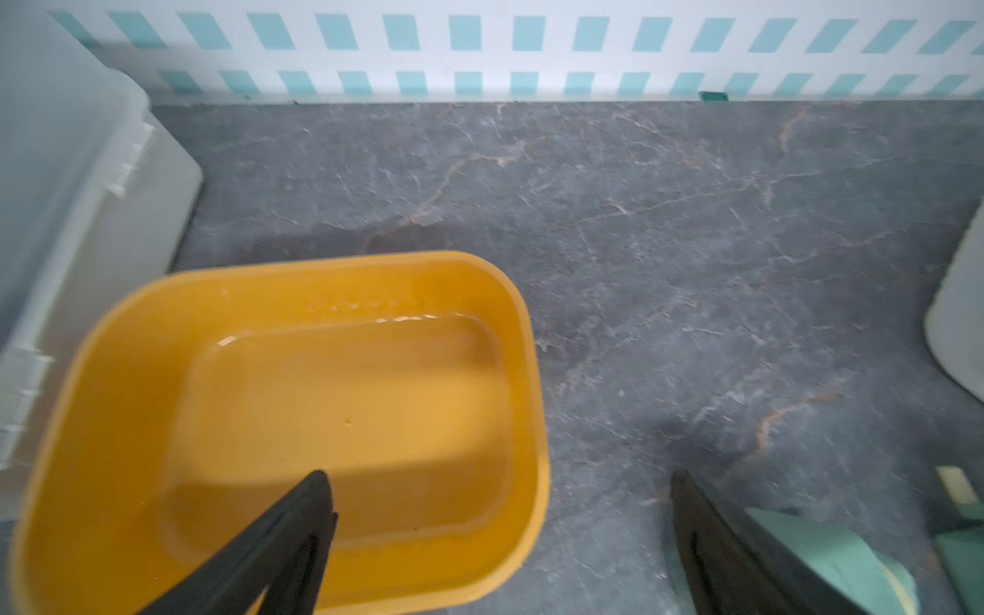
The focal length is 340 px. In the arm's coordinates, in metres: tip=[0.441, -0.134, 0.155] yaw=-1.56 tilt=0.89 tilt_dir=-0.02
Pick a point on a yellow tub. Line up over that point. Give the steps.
Yellow tub: pixel (360, 368)
Spot straight below the gripper: (490, 475)
Offset right in the image ≈ -0.092 m
Offset up in the image ≈ 0.065 m
Image right, in the arm's axes = (cos(yaw), sin(yaw)) = (cos(-1.56), sin(-1.56)) = (0.011, -1.000)
Image up, in the arm's axes = (-sin(yaw), cos(yaw)) = (1.000, 0.011)
Move = offset right * image right + offset up * image up = -0.092 * (0.011, -1.000) + 0.065 * (1.000, 0.011) = (0.064, 0.093) m
Target = tip + move = (0.441, -0.134) + (0.064, 0.093) = (0.505, -0.041) m
Length of the move = sqrt(0.064^2 + 0.093^2) = 0.113 m
Lined up already (within 0.02 m)? 0.113 >= 0.02, so no
